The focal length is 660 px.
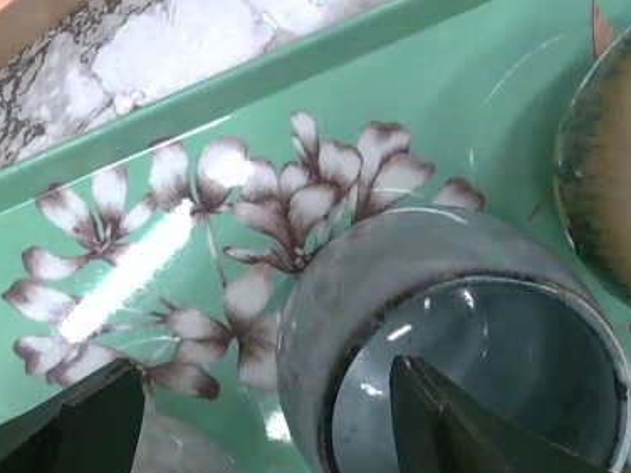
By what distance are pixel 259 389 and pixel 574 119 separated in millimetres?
142

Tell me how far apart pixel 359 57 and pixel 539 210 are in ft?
0.277

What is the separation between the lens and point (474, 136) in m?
0.236

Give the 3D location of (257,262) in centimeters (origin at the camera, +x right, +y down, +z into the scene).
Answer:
(-2.1, 1.0, 23.8)

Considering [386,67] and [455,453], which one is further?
[386,67]

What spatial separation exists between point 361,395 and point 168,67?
0.442 ft

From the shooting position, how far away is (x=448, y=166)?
0.777ft

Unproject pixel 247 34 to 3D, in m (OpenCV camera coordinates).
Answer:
(-0.023, -0.069, 0.230)

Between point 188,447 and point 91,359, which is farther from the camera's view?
point 91,359

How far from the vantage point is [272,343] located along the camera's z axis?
0.243 m

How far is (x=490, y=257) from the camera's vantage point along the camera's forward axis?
0.524ft

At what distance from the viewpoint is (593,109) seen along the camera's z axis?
18.6cm

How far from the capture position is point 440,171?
0.777 feet

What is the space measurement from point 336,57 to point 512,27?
61 millimetres

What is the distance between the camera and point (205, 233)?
235mm

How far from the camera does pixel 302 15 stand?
0.756 feet

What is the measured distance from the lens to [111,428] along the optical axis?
0.397 ft

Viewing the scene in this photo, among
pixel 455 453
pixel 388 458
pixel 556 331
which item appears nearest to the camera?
pixel 455 453

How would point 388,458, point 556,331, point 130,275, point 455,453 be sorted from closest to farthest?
point 455,453, point 556,331, point 388,458, point 130,275

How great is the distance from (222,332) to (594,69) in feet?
0.491

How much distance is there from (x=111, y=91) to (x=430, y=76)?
0.110 m

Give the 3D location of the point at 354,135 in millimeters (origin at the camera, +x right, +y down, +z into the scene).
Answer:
(14, -35, 233)

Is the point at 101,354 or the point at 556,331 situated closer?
the point at 556,331
